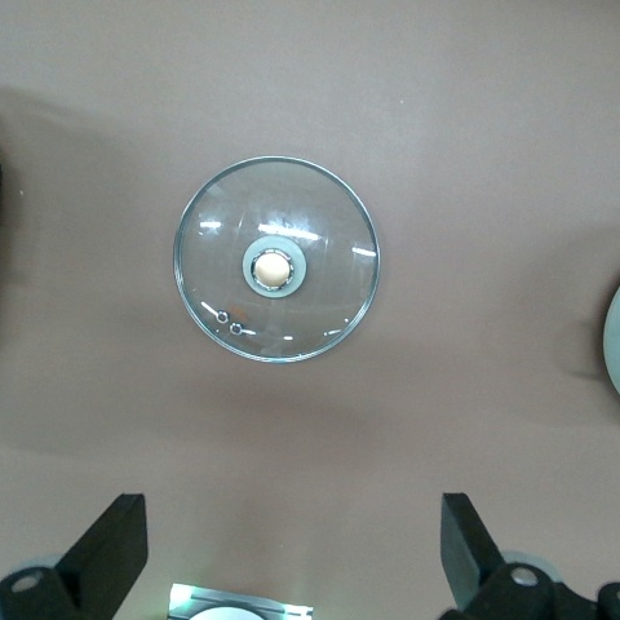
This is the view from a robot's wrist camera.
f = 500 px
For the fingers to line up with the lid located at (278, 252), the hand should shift 1.7 inches left.
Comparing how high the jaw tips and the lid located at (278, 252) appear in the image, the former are lower.
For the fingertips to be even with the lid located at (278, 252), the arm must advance 15.2 inches.
